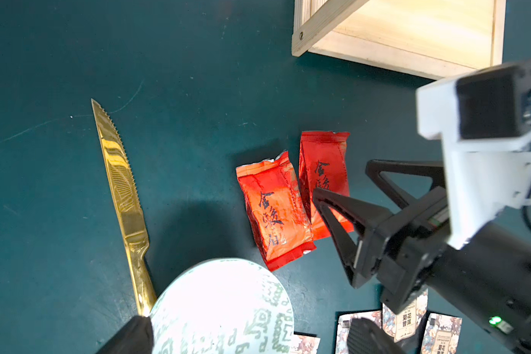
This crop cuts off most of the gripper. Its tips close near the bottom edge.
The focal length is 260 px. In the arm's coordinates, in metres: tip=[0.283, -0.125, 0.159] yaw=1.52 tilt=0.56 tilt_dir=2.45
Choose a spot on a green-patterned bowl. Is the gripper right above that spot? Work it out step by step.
Green-patterned bowl: pixel (223, 313)
Spot straight below the gripper: (194, 240)
Offset right in the image ≈ 0.025 m
Offset up in the image ≈ -0.065 m
Image right, in the arm's axes = (cos(yaw), sin(yaw)) = (cos(1.52), sin(1.52)) = (0.051, 0.999)
Image up, in the arm's axes = (-sin(yaw), cos(yaw)) = (-0.999, 0.051)
Move = offset right × image right + offset up × image up = 0.025 × (0.051, 0.999) + (-0.065) × (-0.999, 0.051) = (0.066, 0.022) m
Goal = tip + move = (0.283, -0.125) + (0.066, 0.022) = (0.349, -0.103) m
Distance to move = √(0.066² + 0.022²) = 0.070 m
Lined up (within 0.02 m)? 0.070 ≥ 0.02, so no
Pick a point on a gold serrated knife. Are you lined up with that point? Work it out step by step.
Gold serrated knife: pixel (129, 211)
Spot straight below the gripper: (194, 240)
Offset right in the image ≈ -0.053 m
Offset up in the image ≈ 0.027 m
Image right, in the arm's axes = (cos(yaw), sin(yaw)) = (cos(1.52), sin(1.52)) = (0.051, 0.999)
Image up, in the arm's axes = (-sin(yaw), cos(yaw)) = (-0.999, 0.051)
Move = offset right × image right + offset up × image up = -0.053 × (0.051, 0.999) + 0.027 × (-0.999, 0.051) = (-0.030, -0.052) m
Goal = tip + move = (0.283, -0.125) + (-0.030, -0.052) = (0.253, -0.177) m
Distance to move = √((-0.030)² + (-0.052)²) = 0.060 m
Lined up (within 0.02 m)? 0.060 ≥ 0.02, so no
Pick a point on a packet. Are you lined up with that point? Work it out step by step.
Packet: pixel (267, 179)
Spot straight below the gripper: (194, 240)
Offset right in the image ≈ 0.063 m
Offset up in the image ≈ 0.051 m
Image right, in the arm's axes = (cos(yaw), sin(yaw)) = (cos(1.52), sin(1.52)) = (0.051, 0.999)
Image up, in the arm's axes = (-sin(yaw), cos(yaw)) = (-0.999, 0.051)
Move = offset right × image right + offset up × image up = 0.063 × (0.051, 0.999) + 0.051 × (-0.999, 0.051) = (-0.048, 0.066) m
Goal = tip + move = (0.283, -0.125) + (-0.048, 0.066) = (0.235, -0.059) m
Distance to move = √((-0.048)² + 0.066²) = 0.082 m
Lined up (within 0.02 m)? 0.082 ≥ 0.02, so no
